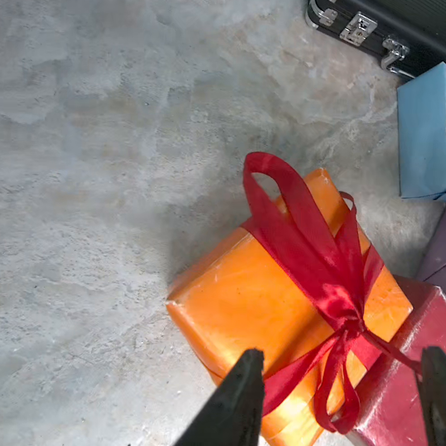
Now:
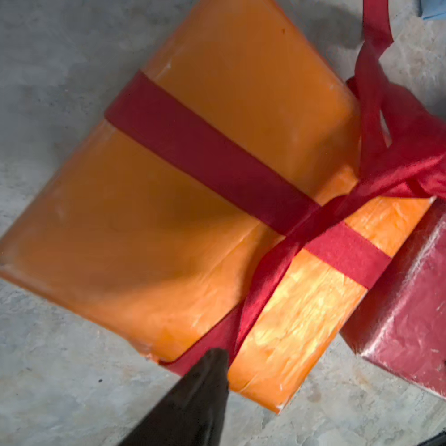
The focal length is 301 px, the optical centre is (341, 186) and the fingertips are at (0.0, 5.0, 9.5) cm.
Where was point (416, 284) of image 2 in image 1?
[398, 374]
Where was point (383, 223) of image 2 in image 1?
[380, 320]
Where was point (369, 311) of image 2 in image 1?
[366, 390]
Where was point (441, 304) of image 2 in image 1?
[414, 397]
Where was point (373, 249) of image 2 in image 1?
[373, 338]
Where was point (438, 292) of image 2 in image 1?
[412, 385]
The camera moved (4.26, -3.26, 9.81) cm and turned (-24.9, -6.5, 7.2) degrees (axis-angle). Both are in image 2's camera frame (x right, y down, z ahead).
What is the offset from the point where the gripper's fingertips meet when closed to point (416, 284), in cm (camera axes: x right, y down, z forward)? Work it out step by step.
Match in image 1: (398, 374)
Lens distortion: small, but non-square pixels can throw off triangulation
Estimated depth ≈ 17.4 cm
Right of the camera ≈ 4.4 cm
Down from the camera ≈ 5.3 cm
Offset = (right, down, depth) - fingertips = (4.4, 5.3, 17.4) - (0.0, 5.0, 9.5) = (4.4, 0.3, 7.9) cm
Is that point where the fingertips would close? no
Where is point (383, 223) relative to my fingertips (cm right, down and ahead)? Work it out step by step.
Match in image 1: (380, 320)
Lens distortion: small, but non-square pixels can throw off triangulation
Estimated depth ≈ 15.4 cm
Right of the camera = (x - centre x) * depth / focal length = (383 - 341) * 15.4 / 301 = 2.1 cm
Down from the camera = (y - centre y) * depth / focal length = (223 - 186) * 15.4 / 301 = 1.9 cm
Offset = (right, down, depth) - fingertips = (2.1, 1.9, 15.4) - (0.0, 5.0, 9.5) = (2.1, -3.1, 5.9) cm
Is that point where the fingertips would close? no
